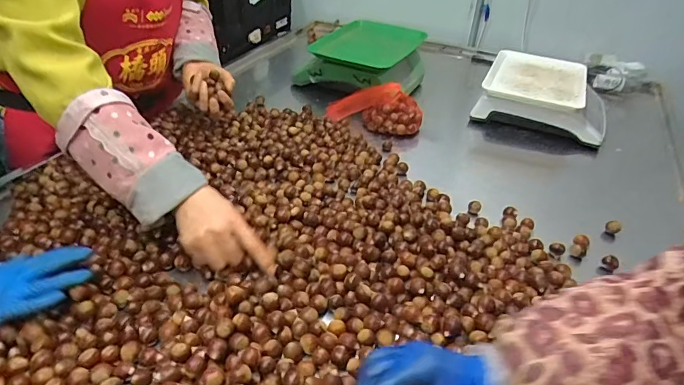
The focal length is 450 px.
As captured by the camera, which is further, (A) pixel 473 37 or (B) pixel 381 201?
(A) pixel 473 37

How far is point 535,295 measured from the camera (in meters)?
0.598

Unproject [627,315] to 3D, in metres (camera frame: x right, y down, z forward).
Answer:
(0.231, 0.099, 0.366)

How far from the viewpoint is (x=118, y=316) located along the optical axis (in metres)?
0.544

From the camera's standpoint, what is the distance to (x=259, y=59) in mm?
1477

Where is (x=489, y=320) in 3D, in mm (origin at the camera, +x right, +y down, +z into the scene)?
(179, 155, 551)

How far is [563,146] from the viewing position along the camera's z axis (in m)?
0.990

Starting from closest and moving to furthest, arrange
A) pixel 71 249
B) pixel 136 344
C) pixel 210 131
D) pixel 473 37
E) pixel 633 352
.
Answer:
pixel 633 352 → pixel 136 344 → pixel 71 249 → pixel 210 131 → pixel 473 37

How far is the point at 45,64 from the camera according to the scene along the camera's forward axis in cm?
57.3

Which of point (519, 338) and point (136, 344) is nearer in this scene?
point (519, 338)

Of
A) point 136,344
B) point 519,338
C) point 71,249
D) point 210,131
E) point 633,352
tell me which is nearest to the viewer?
point 633,352

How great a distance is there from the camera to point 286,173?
812mm

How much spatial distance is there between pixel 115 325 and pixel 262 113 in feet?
1.810

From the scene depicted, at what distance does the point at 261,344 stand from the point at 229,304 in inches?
2.39

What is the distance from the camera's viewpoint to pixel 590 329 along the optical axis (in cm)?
37.4

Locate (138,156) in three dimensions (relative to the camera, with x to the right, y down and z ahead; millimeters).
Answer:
(-269, -48, 596)

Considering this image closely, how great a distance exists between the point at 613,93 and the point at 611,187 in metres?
0.270

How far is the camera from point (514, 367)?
1.218ft

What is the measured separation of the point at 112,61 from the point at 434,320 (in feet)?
2.196

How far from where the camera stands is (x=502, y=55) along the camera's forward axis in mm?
1109

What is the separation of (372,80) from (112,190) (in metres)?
0.625

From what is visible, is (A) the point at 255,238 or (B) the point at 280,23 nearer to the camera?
(A) the point at 255,238

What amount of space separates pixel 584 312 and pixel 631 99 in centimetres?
97.6
